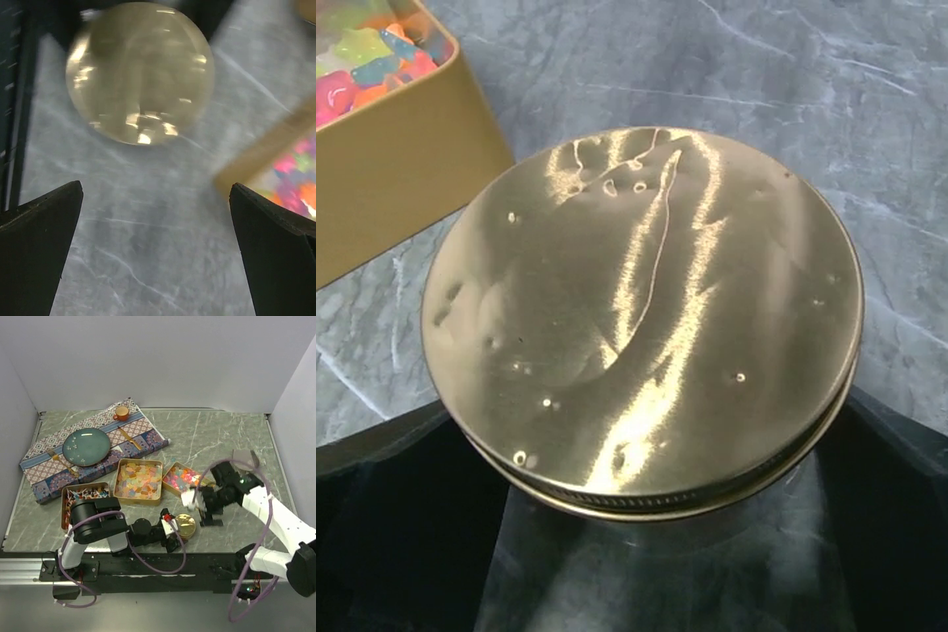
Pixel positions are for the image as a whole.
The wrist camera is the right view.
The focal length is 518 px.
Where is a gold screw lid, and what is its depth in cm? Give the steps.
Position in the image: (647, 318)
Endpoints: (425, 324), (861, 324)
Size in pixels = 861 - 425 = 436 px
Real size ≈ 7.6 cm
Depth = focal length × real size / size in pixels = 518 × 7.6 / 436 = 9.0 cm
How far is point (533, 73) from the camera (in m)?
0.23
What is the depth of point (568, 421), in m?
0.08
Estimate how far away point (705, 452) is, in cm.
7.7
